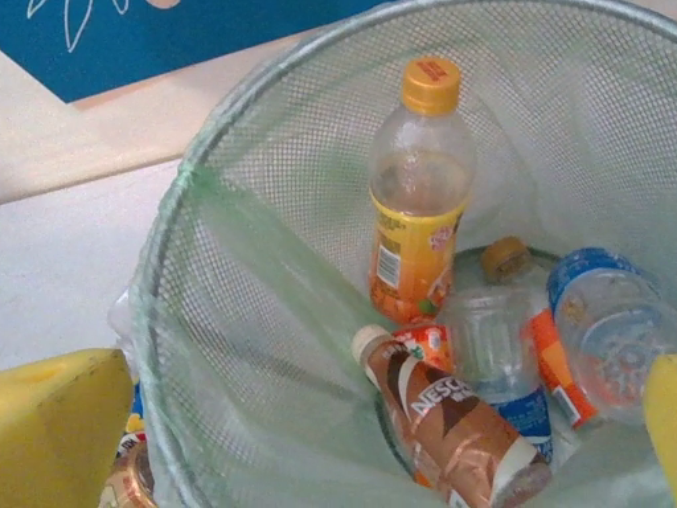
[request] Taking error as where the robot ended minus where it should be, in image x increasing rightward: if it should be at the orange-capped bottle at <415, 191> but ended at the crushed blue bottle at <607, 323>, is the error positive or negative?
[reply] positive
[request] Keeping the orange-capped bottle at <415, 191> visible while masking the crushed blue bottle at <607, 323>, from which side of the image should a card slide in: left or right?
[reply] right
